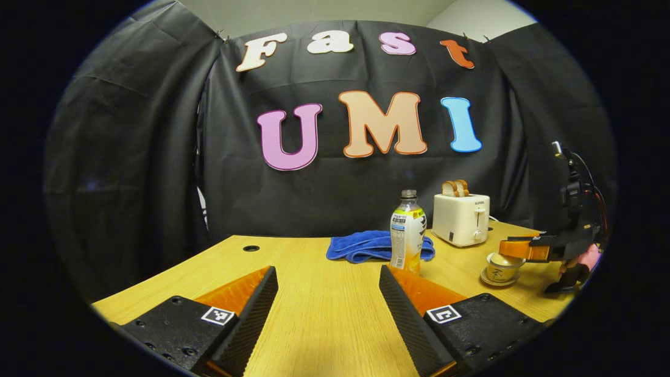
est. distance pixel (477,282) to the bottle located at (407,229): 0.201 meters
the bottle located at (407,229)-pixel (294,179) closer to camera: the bottle located at (407,229)
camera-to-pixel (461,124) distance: 0.686 meters
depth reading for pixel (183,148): 0.621 meters
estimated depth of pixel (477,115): 0.677 meters
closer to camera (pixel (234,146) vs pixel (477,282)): pixel (477,282)
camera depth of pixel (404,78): 0.689 meters
